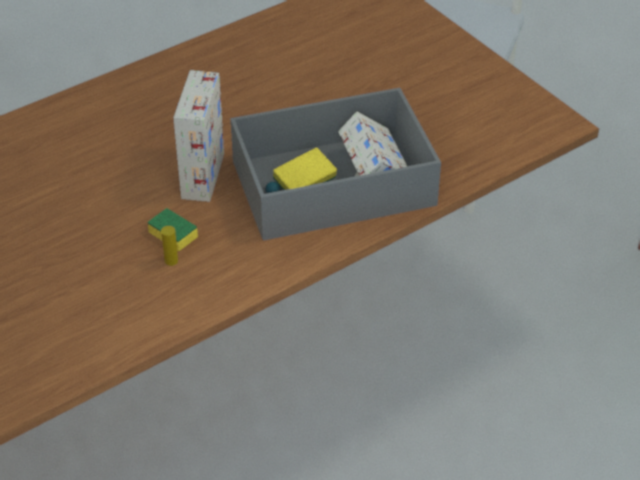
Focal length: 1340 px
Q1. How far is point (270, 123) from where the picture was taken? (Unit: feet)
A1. 9.4 feet.

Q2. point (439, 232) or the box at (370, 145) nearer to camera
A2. The box at (370, 145).

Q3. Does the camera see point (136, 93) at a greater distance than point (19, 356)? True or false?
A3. True.

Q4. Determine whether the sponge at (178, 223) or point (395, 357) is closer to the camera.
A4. The sponge at (178, 223).

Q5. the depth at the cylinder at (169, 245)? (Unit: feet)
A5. 8.7 feet.

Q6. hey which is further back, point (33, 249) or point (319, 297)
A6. Point (319, 297).

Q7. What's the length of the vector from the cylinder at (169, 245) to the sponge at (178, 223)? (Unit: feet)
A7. 0.3 feet.

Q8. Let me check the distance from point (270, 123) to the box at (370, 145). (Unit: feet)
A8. 0.8 feet.

